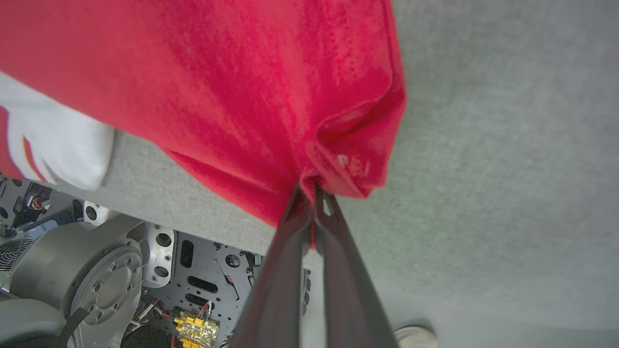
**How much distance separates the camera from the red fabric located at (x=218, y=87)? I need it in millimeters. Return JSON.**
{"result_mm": 104}

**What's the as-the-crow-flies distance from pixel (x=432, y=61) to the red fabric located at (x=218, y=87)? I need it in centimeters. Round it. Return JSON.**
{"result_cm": 9}

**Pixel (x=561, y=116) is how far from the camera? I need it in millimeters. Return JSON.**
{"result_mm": 93}

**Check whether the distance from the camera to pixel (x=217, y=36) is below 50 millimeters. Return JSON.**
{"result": false}

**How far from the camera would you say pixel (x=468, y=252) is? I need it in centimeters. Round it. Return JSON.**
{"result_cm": 12}

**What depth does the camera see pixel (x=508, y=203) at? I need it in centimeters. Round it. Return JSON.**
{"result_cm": 11}

